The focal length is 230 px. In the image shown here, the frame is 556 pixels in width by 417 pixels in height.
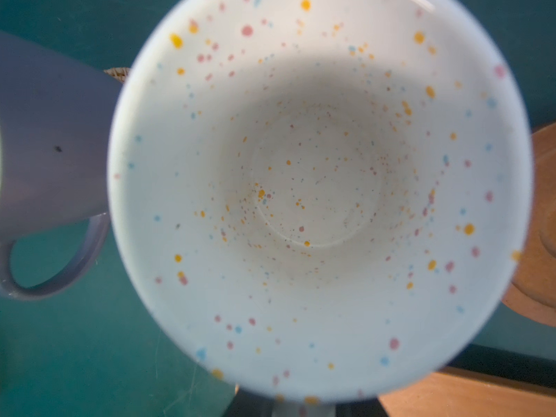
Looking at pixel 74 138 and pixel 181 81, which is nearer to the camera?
pixel 181 81

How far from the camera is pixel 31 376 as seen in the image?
0.263 meters

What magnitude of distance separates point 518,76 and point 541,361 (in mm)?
163

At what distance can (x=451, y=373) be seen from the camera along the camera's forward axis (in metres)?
0.148

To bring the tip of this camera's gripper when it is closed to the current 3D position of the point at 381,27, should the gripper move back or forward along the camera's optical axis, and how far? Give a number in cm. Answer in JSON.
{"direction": "back", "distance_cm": 4.9}

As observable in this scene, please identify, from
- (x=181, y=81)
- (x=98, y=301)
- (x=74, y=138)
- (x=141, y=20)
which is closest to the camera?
(x=181, y=81)

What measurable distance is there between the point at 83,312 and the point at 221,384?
137 millimetres

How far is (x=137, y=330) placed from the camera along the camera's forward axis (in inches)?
8.58

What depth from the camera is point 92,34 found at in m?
0.177

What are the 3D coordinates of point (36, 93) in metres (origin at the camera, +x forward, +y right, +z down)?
(0.090, -0.086, -0.039)

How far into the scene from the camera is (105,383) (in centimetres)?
23.9

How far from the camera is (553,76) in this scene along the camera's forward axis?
0.109 meters

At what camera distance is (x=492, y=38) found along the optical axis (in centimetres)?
11.3

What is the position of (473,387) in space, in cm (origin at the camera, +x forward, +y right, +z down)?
(15.0, 12.9, 11.0)

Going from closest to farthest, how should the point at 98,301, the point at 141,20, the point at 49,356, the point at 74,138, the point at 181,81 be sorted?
the point at 181,81 < the point at 74,138 < the point at 141,20 < the point at 98,301 < the point at 49,356

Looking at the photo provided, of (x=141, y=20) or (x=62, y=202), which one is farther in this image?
(x=141, y=20)

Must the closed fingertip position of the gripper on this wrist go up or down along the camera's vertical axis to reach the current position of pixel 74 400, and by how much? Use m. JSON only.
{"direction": "down", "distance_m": 0.125}

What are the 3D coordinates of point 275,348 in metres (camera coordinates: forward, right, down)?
(0.061, 0.000, 0.033)

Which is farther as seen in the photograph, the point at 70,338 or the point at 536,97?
the point at 70,338

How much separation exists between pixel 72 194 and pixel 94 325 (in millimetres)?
168

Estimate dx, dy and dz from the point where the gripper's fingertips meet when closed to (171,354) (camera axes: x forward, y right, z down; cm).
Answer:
(11.5, -9.5, 6.9)

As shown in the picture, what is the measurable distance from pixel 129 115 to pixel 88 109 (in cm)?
7.7

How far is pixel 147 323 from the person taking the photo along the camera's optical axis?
21.4cm

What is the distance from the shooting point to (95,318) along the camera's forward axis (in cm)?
22.7

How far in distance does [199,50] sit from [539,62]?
174 mm

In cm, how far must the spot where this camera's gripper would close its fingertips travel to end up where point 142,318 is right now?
17.2

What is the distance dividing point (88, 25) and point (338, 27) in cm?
21.5
